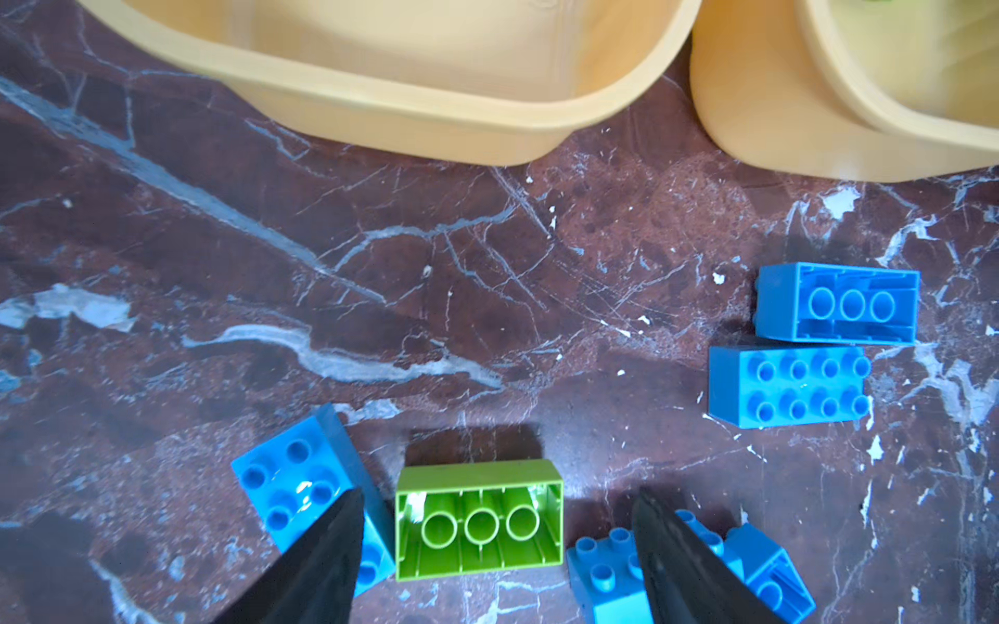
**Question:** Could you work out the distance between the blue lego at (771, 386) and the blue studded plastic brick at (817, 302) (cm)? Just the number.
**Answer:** 4.2

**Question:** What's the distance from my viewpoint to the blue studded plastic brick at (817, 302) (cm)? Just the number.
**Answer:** 15.7

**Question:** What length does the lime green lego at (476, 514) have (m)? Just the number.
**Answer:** 0.063

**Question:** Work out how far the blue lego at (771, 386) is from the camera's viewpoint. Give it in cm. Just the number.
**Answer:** 15.3

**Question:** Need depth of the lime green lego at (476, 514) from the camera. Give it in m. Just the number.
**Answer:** 0.137

